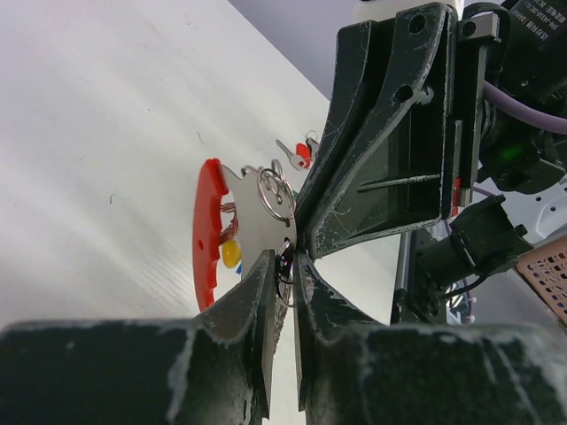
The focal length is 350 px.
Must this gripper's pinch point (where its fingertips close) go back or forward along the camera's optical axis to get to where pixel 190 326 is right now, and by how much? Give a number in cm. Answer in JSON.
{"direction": "back", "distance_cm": 11.4}

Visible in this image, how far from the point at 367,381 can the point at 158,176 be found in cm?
31.1

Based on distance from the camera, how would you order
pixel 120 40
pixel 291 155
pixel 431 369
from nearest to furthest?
pixel 431 369 → pixel 120 40 → pixel 291 155

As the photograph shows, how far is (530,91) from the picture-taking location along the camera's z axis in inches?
7.72

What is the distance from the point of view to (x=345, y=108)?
164 mm

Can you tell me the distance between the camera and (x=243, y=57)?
1.819 feet

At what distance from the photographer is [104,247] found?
0.247 metres

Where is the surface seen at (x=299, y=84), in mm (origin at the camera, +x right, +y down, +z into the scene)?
(18, -234, 635)

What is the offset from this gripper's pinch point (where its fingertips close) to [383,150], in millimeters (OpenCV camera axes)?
(45, -47, 7)

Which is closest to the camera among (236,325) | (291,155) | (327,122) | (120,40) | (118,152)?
(236,325)

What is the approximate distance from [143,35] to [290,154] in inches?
9.13

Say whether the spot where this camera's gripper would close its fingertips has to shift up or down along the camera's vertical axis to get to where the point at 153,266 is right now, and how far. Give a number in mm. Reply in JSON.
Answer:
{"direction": "down", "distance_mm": 22}

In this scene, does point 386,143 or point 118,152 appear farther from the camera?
point 118,152

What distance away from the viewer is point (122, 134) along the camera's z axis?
314 millimetres

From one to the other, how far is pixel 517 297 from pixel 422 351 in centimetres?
82.5

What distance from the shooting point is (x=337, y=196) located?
0.139m

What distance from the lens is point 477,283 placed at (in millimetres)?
480

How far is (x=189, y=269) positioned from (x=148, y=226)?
0.048 metres

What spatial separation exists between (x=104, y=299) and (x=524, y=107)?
273 mm

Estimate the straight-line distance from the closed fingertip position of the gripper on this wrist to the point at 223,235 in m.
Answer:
0.055

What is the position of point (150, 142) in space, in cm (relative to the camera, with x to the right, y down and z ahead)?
(-13.3, -6.6, 33.0)

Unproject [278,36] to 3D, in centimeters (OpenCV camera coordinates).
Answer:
(-2.1, -35.8, 70.3)

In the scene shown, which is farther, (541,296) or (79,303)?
(541,296)

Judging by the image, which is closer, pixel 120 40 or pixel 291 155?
pixel 120 40

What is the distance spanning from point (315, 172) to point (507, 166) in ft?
0.582

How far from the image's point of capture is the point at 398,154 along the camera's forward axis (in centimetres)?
16.4

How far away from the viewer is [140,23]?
0.428 meters
